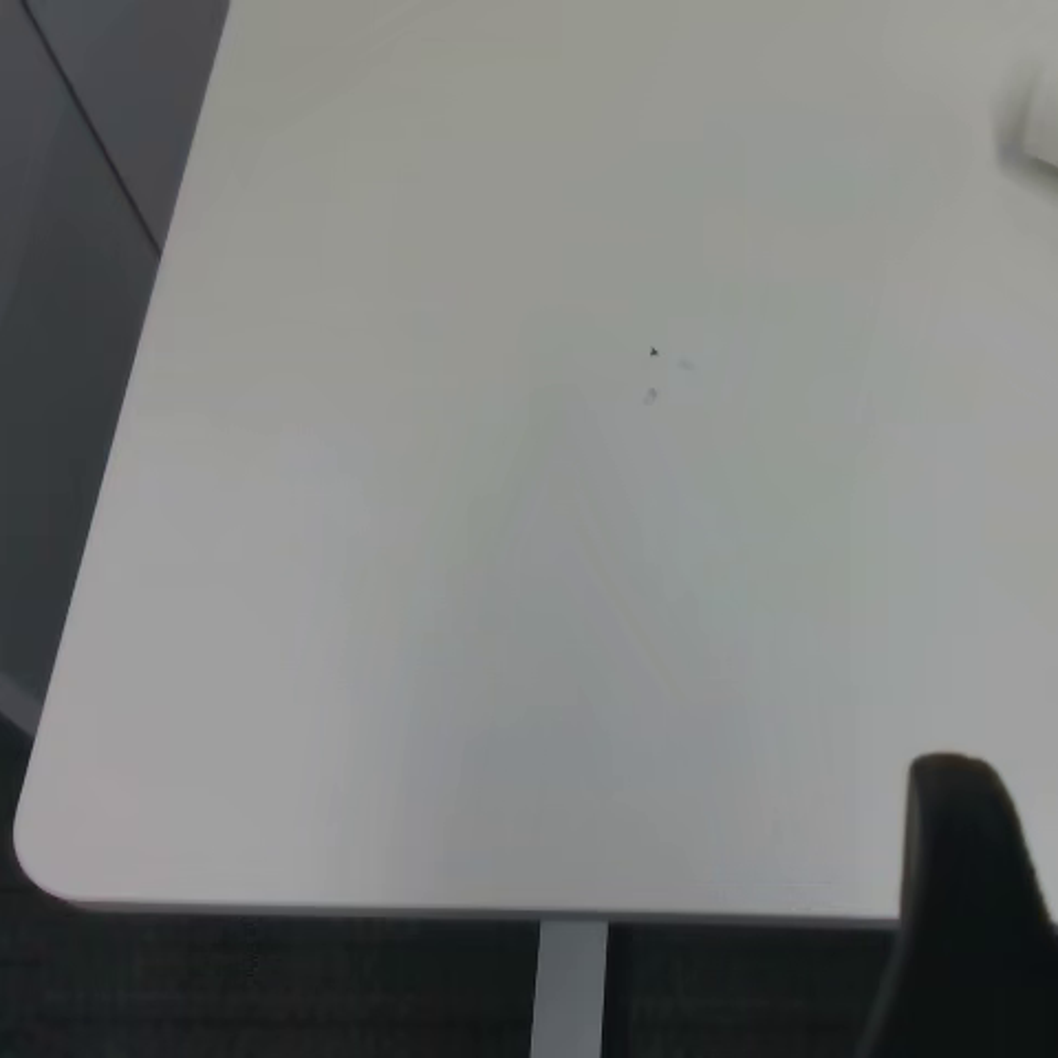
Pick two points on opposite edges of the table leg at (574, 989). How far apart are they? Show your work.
Actual span ≈ 6.0 cm
Edge pixels: (537, 987), (605, 992)
Apparent span = √((605 − 537)² + (992 − 987)²) = 68 px
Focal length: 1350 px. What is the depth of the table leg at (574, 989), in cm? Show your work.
Depth = focal length × actual span / apparent span = 1350 × 6.0 / 68 = 119.1 cm
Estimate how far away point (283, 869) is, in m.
0.476
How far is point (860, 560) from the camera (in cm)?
52.7
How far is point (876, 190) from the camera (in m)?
0.609
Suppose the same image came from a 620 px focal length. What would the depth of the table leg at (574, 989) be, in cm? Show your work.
Depth = focal length × actual span / apparent span = 620 × 6.0 / 68 = 54.7 cm
